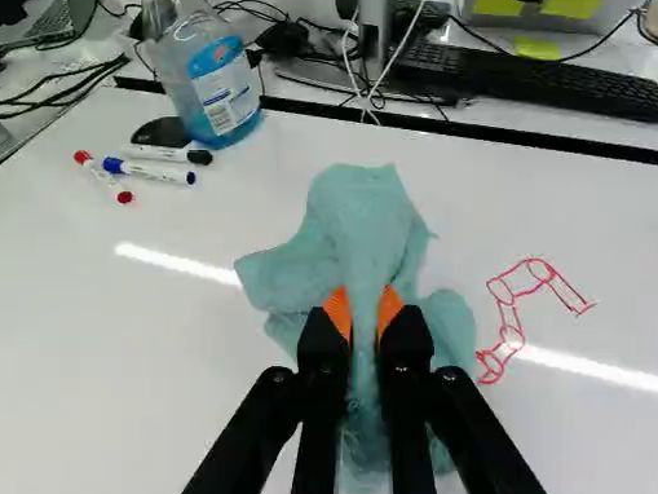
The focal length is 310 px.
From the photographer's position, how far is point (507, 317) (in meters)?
0.270

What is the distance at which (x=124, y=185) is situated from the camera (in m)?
0.408

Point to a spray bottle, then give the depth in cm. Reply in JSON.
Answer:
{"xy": [206, 53], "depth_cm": 35.8}

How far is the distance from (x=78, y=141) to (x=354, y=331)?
20.95 inches

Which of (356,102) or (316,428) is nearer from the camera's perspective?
(316,428)

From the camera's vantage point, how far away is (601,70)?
461 mm

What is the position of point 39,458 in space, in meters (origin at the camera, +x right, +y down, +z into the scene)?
(-0.210, 0.154, 0.239)

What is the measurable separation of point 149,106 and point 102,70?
7.78 inches

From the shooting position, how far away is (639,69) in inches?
19.49

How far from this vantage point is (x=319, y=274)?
0.598 ft

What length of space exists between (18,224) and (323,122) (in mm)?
390

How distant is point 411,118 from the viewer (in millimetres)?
451

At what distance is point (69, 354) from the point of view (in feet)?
0.937

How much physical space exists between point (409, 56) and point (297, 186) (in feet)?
0.998

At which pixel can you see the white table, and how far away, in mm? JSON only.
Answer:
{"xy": [116, 364], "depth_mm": 278}

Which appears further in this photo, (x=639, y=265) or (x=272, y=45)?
(x=272, y=45)

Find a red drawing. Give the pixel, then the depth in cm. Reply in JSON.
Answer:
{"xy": [504, 309], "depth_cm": 27.5}

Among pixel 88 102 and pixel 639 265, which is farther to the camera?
pixel 88 102

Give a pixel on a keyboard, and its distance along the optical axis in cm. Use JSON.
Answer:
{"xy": [537, 80], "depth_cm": 43.2}

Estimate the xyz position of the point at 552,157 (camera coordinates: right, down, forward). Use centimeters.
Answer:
(30.3, -12.2, 38.7)

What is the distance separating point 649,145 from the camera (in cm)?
38.1

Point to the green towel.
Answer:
(362, 225)
